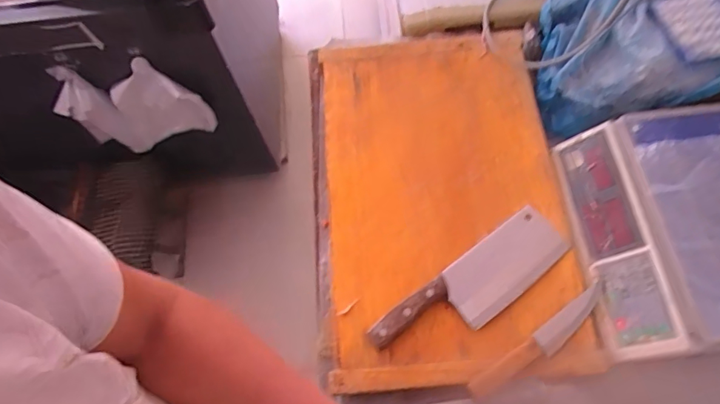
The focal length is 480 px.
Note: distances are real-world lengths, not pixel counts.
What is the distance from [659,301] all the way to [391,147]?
17.30 inches

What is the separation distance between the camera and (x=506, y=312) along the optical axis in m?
0.675

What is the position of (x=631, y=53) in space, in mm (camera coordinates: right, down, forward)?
(414, -227, 726)

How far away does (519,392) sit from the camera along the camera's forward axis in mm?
633

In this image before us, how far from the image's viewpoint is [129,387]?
13.18 inches

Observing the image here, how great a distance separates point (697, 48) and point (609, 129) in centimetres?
15.8

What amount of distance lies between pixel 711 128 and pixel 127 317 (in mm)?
771

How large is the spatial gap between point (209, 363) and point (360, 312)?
0.967ft

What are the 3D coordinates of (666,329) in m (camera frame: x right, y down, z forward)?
(0.391, 0.163, 0.610)

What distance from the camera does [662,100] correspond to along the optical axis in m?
0.712

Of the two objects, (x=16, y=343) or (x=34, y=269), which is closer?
(x=16, y=343)

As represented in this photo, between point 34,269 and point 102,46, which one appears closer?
point 34,269

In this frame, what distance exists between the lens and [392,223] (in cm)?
73.3

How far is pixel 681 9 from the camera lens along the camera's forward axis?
2.338ft

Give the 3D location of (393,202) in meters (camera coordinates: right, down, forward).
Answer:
(0.052, 0.001, 0.748)

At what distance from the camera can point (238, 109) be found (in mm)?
1368

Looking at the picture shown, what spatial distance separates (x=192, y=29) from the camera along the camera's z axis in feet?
3.450

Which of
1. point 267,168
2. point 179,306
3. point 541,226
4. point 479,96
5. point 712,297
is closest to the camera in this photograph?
point 179,306

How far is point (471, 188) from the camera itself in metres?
0.751

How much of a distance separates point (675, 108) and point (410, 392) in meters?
0.566

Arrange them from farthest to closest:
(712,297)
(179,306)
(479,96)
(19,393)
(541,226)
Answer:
(479,96), (541,226), (712,297), (179,306), (19,393)

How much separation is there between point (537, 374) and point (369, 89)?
51.4cm
